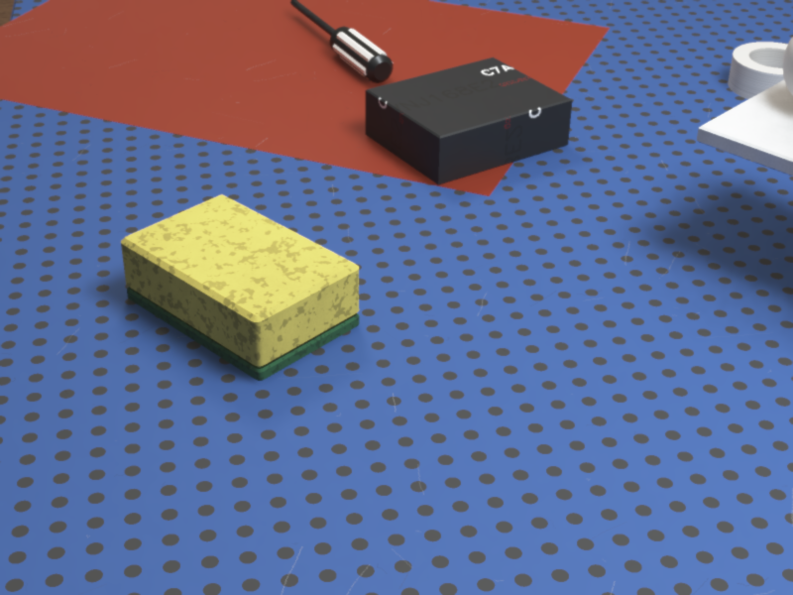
What is the distance between the sponge at x=242, y=285 and the screwdriver at x=354, y=49, measured point to point? (in m) Round it. Return JSON. -> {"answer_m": 0.29}
Camera-to-spot at x=179, y=556 range? (in m) Round it. Return JSON. -> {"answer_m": 0.42}
What's the depth to the spot at x=666, y=352? (in m) Round it. Return JSON. -> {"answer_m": 0.52}
